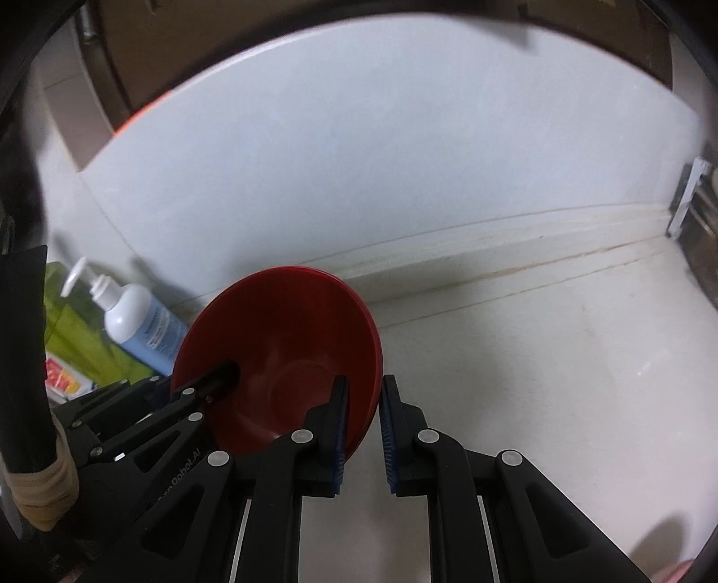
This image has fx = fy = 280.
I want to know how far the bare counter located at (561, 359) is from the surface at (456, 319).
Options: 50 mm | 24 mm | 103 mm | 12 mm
103 mm
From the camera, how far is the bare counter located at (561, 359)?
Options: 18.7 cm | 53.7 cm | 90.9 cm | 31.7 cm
18.7 cm
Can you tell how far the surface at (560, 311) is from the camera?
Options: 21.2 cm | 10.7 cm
21.2 cm
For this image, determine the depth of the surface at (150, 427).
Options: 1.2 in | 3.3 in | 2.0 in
3.3 in
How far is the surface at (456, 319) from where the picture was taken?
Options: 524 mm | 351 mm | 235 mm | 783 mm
235 mm
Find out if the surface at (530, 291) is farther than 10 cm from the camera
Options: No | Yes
Yes
